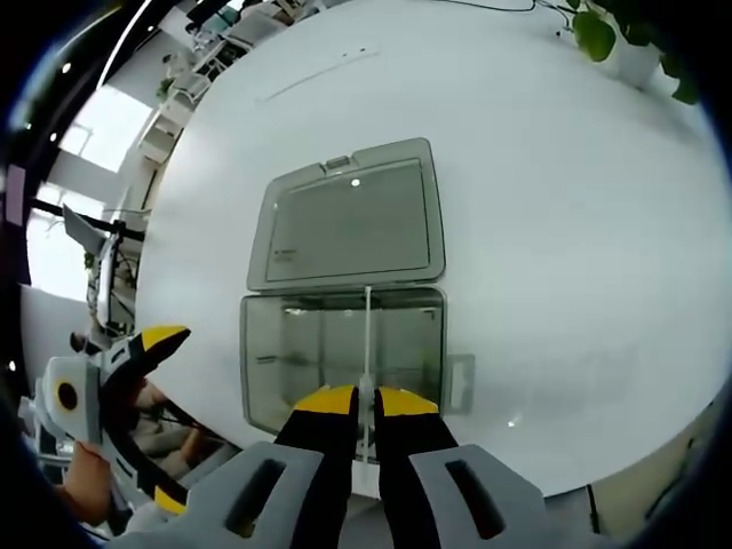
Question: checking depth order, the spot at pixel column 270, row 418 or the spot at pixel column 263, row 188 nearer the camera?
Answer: the spot at pixel column 270, row 418

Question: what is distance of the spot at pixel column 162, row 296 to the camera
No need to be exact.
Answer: 358 millimetres

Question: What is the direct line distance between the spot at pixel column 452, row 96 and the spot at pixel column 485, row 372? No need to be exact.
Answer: 267 millimetres

